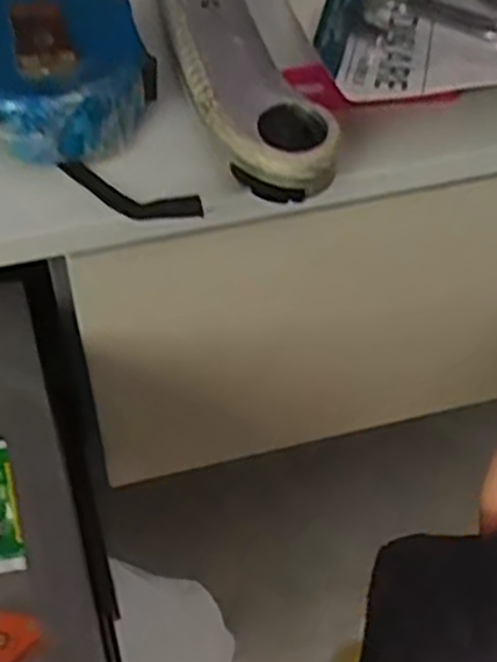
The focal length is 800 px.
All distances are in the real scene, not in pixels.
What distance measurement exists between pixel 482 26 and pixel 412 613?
0.217 metres

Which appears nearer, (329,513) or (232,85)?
(232,85)

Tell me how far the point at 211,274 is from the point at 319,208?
49 mm

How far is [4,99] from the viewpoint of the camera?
10.34 inches

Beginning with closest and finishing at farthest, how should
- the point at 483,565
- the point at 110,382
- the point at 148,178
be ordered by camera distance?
the point at 483,565 < the point at 148,178 < the point at 110,382

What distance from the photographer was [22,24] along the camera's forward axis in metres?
0.279

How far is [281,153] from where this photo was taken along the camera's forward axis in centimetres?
26.8

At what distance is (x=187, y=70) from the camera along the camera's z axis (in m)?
0.293

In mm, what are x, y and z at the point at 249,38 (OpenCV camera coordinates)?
(0, -105, 303)

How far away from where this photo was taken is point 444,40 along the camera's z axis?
12.20 inches

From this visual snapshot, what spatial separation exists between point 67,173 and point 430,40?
142 mm

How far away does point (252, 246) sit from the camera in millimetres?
316

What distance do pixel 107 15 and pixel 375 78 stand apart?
0.096 metres

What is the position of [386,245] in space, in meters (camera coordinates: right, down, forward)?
(0.058, -0.035, 0.348)

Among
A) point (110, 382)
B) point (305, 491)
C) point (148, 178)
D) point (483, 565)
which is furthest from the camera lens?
point (305, 491)

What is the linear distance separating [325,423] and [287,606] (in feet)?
0.905

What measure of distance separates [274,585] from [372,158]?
0.481 meters

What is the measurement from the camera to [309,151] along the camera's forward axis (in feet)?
0.878

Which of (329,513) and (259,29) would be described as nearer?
(259,29)

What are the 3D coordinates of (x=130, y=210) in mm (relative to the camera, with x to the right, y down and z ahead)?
(-41, -41, 278)

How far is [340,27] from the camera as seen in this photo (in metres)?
0.324

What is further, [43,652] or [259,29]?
[43,652]

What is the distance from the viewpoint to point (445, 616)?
28.1 centimetres
